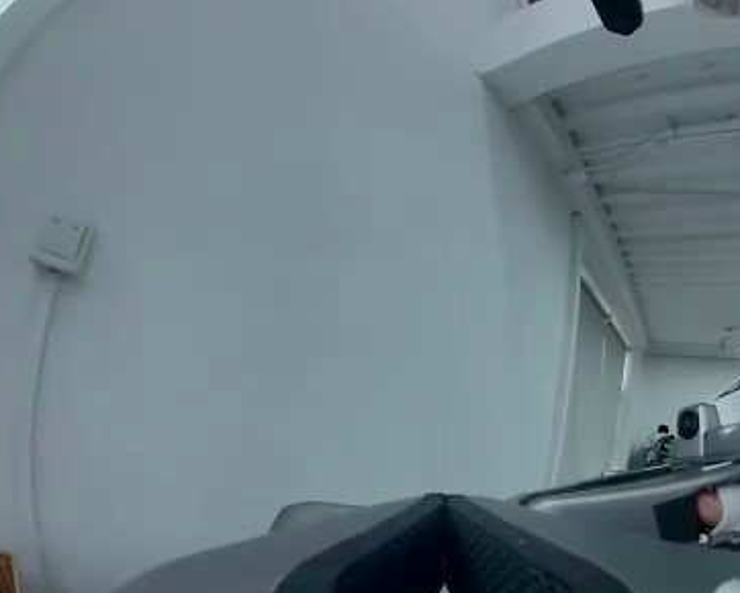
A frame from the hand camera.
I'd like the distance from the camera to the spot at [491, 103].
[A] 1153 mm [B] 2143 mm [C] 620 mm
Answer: A
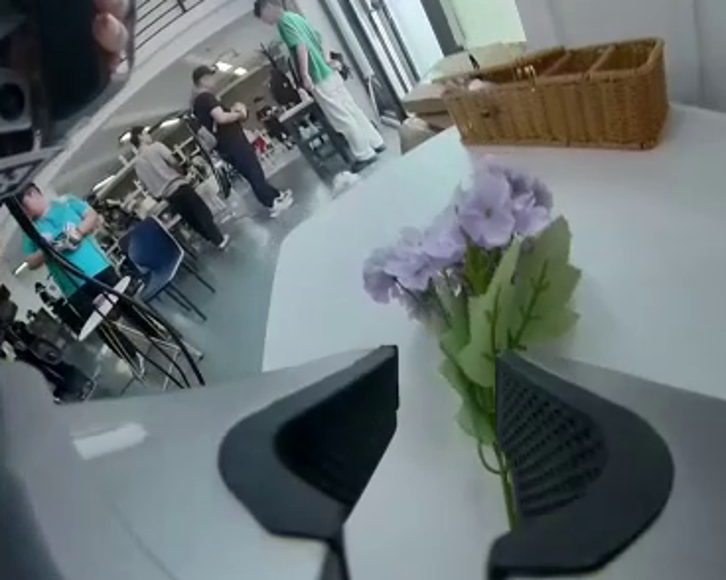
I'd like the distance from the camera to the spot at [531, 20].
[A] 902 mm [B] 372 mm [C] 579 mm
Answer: B
